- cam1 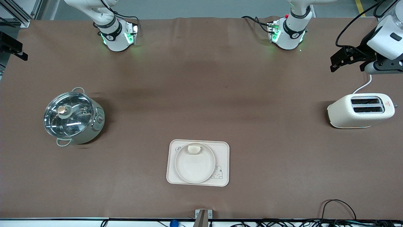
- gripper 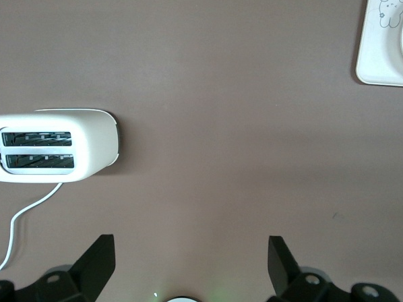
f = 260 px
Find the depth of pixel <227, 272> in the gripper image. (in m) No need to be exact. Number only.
0.69

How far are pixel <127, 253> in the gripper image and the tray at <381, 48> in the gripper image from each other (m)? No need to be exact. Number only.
0.78

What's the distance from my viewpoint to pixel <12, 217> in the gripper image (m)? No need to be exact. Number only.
0.69

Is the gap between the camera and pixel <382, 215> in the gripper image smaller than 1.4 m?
Yep

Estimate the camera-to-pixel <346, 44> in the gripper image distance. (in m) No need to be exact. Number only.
0.57

